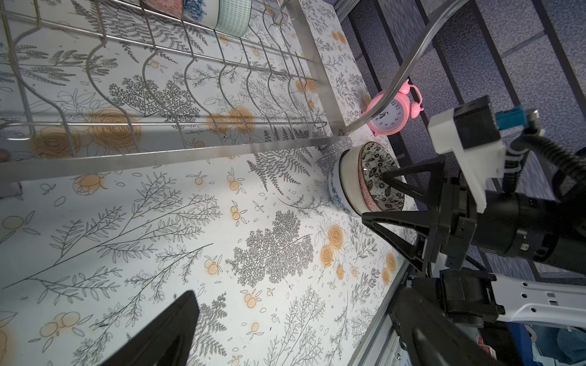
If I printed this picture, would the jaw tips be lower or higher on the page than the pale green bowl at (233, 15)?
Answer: In the picture, the jaw tips appear lower than the pale green bowl at (233, 15).
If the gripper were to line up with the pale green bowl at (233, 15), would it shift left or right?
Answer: Left.
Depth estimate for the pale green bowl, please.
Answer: About 24 centimetres.
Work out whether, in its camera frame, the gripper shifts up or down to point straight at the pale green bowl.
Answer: Up, as the camera sees it.
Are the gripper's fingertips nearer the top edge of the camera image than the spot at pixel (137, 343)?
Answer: Yes.
